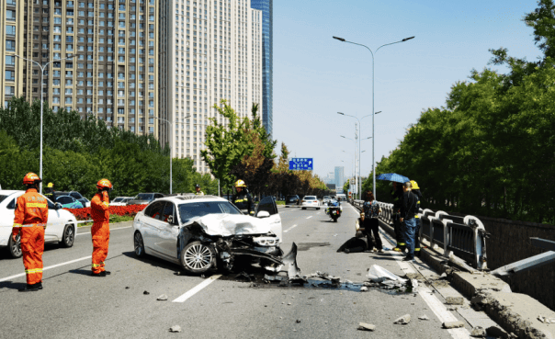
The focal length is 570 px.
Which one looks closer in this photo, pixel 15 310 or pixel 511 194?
pixel 15 310

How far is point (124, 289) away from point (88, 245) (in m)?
8.00

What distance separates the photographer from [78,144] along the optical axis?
64281mm

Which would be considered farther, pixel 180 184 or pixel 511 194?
pixel 180 184

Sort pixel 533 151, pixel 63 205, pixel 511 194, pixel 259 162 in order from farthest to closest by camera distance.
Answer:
pixel 259 162 > pixel 63 205 > pixel 511 194 > pixel 533 151

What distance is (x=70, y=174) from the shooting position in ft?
163

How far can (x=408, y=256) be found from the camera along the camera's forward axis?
13978 mm

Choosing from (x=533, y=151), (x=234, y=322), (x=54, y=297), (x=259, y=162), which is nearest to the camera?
(x=234, y=322)

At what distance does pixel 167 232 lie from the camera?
11.5m

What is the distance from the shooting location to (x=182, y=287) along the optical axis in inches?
368

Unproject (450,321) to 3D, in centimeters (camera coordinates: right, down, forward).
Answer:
(210, 184, 702)

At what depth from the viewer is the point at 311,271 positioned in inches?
451

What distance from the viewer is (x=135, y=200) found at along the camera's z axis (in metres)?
37.5

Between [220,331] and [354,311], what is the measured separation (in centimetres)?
206

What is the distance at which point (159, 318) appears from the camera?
698 centimetres

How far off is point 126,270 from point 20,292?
282cm

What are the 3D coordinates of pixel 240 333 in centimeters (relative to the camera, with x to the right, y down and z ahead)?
(-42, 182, 630)

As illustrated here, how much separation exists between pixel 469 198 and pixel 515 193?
405 inches

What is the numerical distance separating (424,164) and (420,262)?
24.9 metres

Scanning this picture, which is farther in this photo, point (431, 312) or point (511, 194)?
point (511, 194)

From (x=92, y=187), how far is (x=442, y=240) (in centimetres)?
4120

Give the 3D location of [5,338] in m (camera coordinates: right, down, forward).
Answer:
(-2.83, 1.76, 5.80)

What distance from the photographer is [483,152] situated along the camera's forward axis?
80.2ft
